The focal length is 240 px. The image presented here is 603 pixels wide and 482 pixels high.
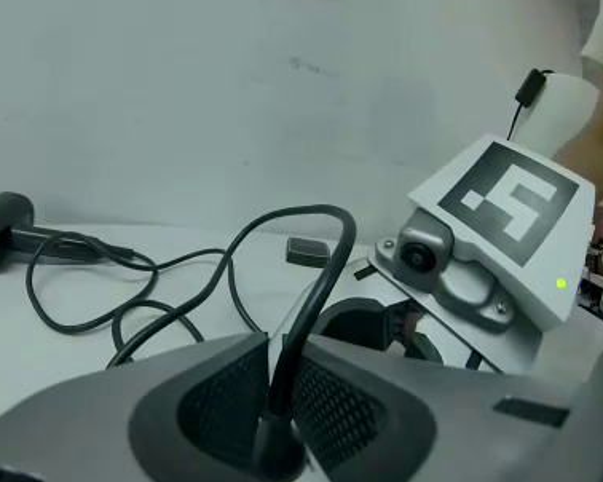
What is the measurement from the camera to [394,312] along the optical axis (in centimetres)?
13.0

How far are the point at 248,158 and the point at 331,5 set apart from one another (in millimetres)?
333

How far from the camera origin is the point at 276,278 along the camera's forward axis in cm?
30.6

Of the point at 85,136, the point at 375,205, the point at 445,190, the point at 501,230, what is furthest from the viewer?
the point at 375,205

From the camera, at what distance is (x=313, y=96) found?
38.4 cm

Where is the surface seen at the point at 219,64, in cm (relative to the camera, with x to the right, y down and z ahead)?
(-12.7, -28.1, 31.1)

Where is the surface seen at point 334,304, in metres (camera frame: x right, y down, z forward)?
(0.018, 0.035, 0.133)

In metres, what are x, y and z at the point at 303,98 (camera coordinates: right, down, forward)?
(0.008, -0.250, 0.380)

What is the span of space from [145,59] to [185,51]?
0.065 m

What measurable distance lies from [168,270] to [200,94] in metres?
0.276

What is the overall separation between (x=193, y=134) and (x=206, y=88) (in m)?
0.079

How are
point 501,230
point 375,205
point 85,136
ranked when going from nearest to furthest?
point 501,230 < point 85,136 < point 375,205

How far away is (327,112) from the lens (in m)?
0.404

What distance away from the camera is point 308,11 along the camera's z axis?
0.319m

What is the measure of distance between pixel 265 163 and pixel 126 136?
23.8 cm

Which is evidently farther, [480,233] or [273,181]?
[273,181]

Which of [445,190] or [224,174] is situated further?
[224,174]

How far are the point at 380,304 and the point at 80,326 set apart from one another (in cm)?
23.4

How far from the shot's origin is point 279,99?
1.204 ft

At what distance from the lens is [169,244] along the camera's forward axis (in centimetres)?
32.4

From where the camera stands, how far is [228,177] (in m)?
0.388

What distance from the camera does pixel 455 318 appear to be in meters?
0.108
